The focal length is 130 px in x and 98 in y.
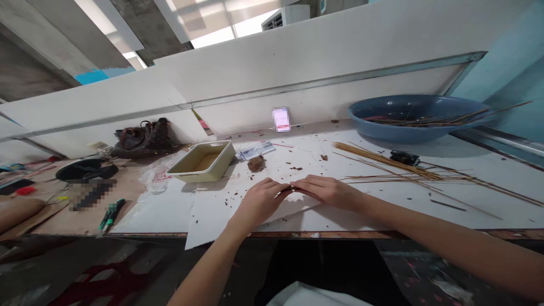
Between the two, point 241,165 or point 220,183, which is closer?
point 220,183

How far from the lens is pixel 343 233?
29.8 centimetres

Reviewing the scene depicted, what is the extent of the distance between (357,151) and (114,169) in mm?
1362

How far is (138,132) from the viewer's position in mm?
855

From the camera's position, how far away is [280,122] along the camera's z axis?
751 mm

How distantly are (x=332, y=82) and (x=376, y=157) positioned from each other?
0.442 m

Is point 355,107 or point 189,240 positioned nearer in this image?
point 189,240

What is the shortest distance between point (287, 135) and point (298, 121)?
0.160m

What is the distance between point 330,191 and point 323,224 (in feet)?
0.443

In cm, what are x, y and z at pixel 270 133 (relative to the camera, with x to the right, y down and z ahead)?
(0.7, -15.4, 79.0)

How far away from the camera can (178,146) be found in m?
0.937

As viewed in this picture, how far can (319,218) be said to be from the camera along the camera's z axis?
1.073ft

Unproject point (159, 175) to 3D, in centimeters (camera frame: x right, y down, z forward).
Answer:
(-52.3, 14.2, 62.7)

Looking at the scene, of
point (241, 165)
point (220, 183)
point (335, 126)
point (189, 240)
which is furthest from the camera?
point (335, 126)

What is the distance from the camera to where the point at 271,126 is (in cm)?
80.5

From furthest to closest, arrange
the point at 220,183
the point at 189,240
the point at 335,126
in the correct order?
the point at 335,126, the point at 220,183, the point at 189,240

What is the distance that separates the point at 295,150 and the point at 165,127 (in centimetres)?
81.8

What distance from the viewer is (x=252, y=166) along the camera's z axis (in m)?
0.500

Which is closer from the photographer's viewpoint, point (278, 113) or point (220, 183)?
point (220, 183)

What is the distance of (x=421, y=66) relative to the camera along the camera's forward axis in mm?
493

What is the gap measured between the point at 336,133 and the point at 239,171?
0.529 meters

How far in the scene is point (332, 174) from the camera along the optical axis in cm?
43.8

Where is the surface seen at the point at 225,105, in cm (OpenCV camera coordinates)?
(-21.5, -31.2, 65.1)
